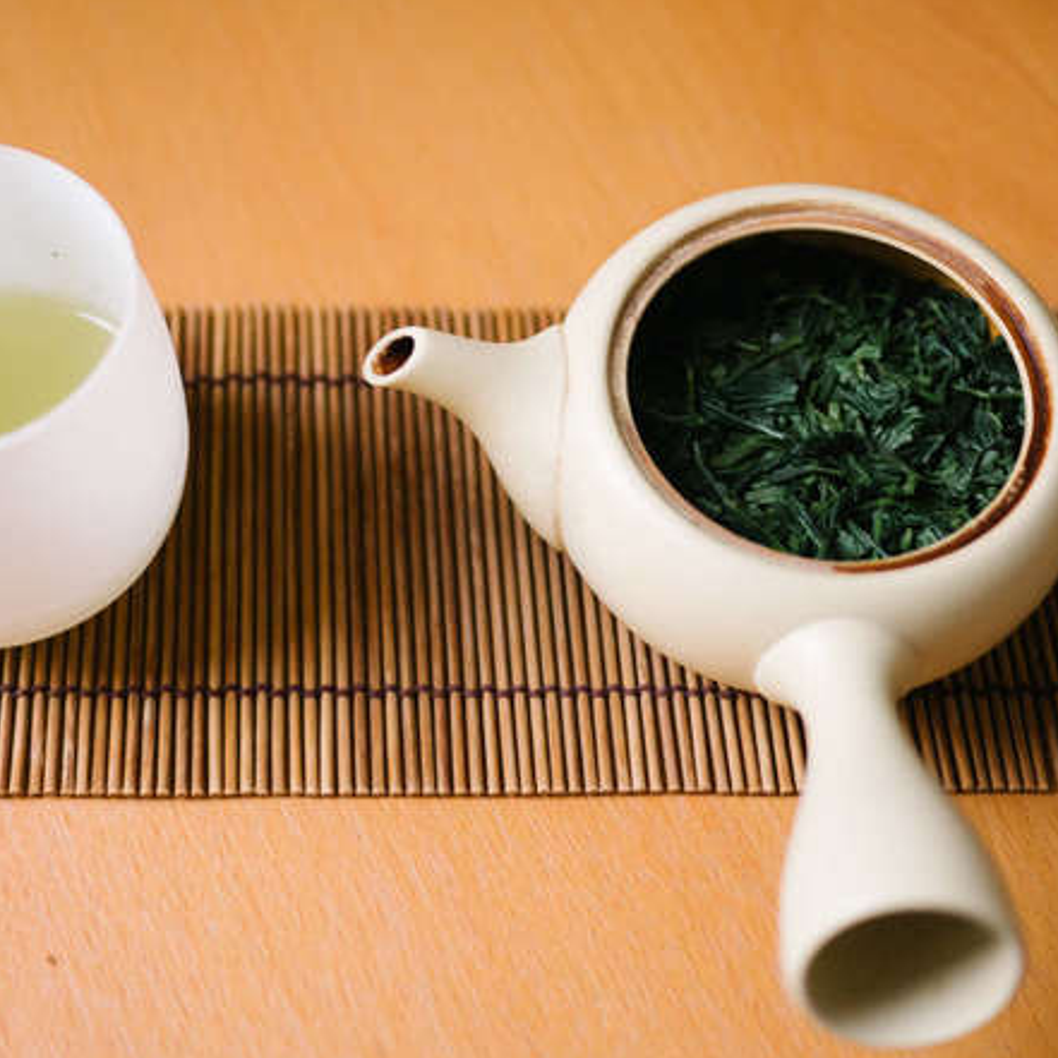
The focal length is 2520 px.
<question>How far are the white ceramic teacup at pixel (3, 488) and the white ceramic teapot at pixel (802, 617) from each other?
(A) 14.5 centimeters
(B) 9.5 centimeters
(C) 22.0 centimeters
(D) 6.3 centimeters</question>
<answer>(A)</answer>
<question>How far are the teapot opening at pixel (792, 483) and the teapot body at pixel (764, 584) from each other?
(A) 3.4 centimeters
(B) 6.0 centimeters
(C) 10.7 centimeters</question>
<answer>(A)</answer>
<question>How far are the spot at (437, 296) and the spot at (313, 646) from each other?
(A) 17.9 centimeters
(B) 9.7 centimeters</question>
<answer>(B)</answer>
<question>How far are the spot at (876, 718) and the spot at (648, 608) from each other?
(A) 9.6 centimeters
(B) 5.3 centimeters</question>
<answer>(B)</answer>
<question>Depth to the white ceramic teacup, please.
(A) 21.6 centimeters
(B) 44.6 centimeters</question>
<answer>(B)</answer>
